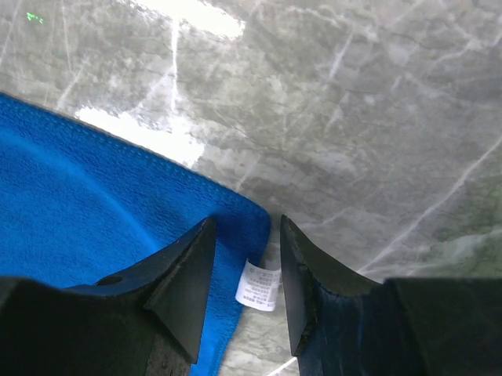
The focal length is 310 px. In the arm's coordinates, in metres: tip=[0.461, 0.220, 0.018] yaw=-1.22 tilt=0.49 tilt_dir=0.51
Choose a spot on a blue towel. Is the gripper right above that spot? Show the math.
Blue towel: at (91, 203)
Going straight down, the gripper lands at: (246, 223)
Error right in the picture ~ -0.078 m
Error up in the picture ~ 0.007 m
Picture right, in the arm's axes = (cos(yaw), sin(yaw)) = (cos(-1.22), sin(-1.22)) = (0.344, -0.939)
Picture up, in the arm's axes = (-sin(yaw), cos(yaw)) = (0.939, 0.344)
Move = error right * picture right + error up * picture up = -0.078 * (0.344, -0.939) + 0.007 * (0.939, 0.344) = (-0.020, 0.076) m
Target = tip + move = (0.461, 0.220) + (-0.020, 0.076) = (0.441, 0.296) m
Distance to move = sqrt((-0.020)**2 + 0.076**2) = 0.079 m
Lined up (within 0.02 m)? 0.079 >= 0.02, so no
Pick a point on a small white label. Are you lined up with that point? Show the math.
Small white label: at (259, 283)
Going straight down, the gripper lands at: (246, 223)
Error right in the picture ~ 0.007 m
Error up in the picture ~ -0.032 m
Picture right, in the arm's axes = (cos(yaw), sin(yaw)) = (cos(-1.22), sin(-1.22)) = (0.344, -0.939)
Picture up, in the arm's axes = (-sin(yaw), cos(yaw)) = (0.939, 0.344)
Move = error right * picture right + error up * picture up = 0.007 * (0.344, -0.939) + (-0.032) * (0.939, 0.344) = (-0.028, -0.018) m
Target = tip + move = (0.461, 0.220) + (-0.028, -0.018) = (0.433, 0.202) m
Distance to move = sqrt((-0.028)**2 + (-0.018)**2) = 0.033 m
Lined up (within 0.02 m)? 0.033 >= 0.02, so no
